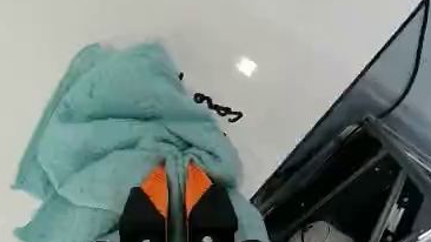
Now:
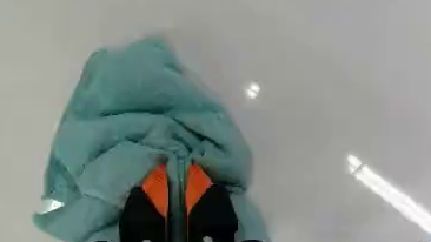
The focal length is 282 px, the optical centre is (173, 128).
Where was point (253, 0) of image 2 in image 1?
out of view
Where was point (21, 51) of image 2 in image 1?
out of view
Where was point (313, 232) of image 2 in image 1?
[247, 79]
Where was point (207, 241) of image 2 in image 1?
on the gripper
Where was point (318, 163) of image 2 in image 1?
out of view
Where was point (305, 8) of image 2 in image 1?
out of view
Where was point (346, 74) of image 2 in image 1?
out of view
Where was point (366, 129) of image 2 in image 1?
out of view
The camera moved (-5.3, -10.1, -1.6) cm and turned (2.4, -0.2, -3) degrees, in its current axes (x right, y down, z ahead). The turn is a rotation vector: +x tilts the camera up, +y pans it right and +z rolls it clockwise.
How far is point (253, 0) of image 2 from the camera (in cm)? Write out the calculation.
In image 1: out of view, so can't triangulate
Depth ≈ 18.5 cm
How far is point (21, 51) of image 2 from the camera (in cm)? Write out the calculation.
In image 1: out of view, so can't triangulate
Depth ≈ 26.5 cm
